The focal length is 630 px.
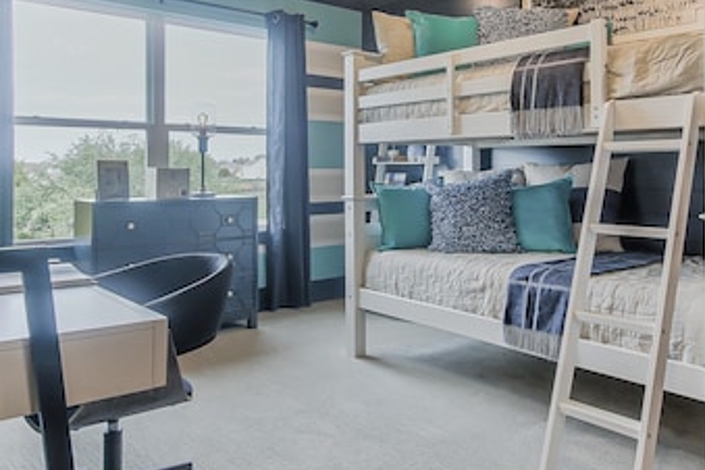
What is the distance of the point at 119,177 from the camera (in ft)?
13.1

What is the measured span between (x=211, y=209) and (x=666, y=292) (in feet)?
9.80

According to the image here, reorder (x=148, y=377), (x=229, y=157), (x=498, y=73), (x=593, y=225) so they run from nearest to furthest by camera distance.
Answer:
(x=148, y=377) < (x=593, y=225) < (x=498, y=73) < (x=229, y=157)

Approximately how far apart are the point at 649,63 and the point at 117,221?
3.05 meters

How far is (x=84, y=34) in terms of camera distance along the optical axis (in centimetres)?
402

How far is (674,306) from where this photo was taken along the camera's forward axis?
2137 mm

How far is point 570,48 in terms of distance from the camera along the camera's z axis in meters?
2.46

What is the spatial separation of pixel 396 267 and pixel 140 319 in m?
2.12

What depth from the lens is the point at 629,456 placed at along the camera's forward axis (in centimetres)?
236

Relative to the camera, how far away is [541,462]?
2137 millimetres

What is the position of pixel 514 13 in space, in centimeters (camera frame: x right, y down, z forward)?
(85, -116, 311)

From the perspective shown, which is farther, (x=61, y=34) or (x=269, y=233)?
(x=269, y=233)

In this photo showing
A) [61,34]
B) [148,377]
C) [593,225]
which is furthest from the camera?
[61,34]

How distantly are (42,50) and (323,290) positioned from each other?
8.48 feet

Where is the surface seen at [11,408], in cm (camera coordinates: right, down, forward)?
(-58, 29, 117)

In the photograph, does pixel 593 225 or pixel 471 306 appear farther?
pixel 471 306

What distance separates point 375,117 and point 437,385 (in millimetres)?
1437

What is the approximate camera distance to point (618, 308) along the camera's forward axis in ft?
7.55

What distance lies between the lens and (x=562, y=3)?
355 cm

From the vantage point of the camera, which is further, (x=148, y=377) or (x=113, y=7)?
(x=113, y=7)

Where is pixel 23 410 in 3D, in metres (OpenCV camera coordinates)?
(-0.56, 0.30, 1.18)

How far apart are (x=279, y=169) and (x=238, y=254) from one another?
715mm

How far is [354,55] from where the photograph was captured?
349cm
